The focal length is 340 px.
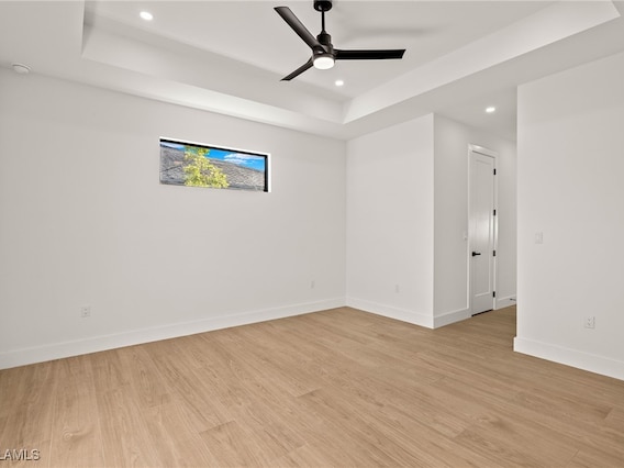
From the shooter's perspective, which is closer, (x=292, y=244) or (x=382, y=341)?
(x=382, y=341)

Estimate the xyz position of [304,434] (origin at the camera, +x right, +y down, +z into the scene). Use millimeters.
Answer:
(-46, 1282, 2206)

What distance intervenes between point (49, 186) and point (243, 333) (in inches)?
103

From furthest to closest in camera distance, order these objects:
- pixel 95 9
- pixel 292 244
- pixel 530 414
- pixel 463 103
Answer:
pixel 292 244, pixel 463 103, pixel 95 9, pixel 530 414

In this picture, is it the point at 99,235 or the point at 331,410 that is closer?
the point at 331,410

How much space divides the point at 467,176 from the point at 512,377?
294cm

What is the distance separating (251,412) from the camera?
2475 millimetres

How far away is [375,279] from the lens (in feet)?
17.8

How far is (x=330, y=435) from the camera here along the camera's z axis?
219 cm

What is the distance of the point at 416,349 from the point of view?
12.3 ft

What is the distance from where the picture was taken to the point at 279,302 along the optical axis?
5.16 m

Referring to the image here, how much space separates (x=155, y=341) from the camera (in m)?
4.04

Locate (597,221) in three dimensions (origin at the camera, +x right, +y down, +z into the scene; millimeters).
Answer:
(2618, -116, 3143)

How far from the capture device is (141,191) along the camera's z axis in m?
4.00

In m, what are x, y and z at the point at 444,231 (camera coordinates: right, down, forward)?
(1.81, -0.04, 4.71)

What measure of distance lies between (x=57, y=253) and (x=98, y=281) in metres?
0.47

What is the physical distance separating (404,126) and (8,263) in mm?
4860

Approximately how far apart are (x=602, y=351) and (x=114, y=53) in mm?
5239

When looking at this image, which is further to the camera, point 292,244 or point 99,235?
point 292,244

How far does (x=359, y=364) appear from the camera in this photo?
132 inches

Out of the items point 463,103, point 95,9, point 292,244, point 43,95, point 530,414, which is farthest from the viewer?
point 292,244

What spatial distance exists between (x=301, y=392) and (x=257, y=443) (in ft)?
2.31

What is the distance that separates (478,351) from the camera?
3.71 m
